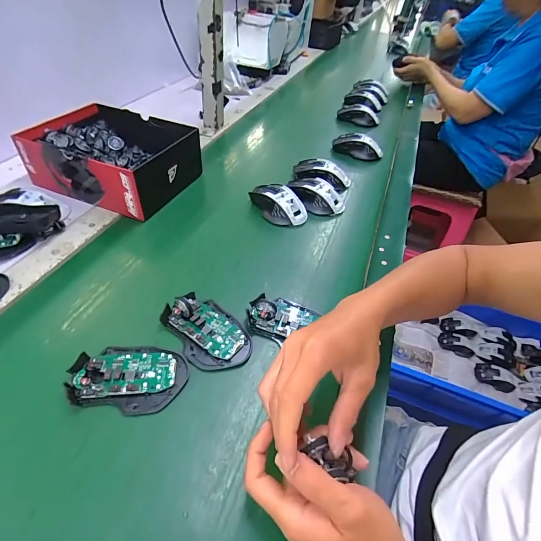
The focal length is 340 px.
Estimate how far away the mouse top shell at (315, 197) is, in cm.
61.1
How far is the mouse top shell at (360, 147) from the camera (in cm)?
77.7
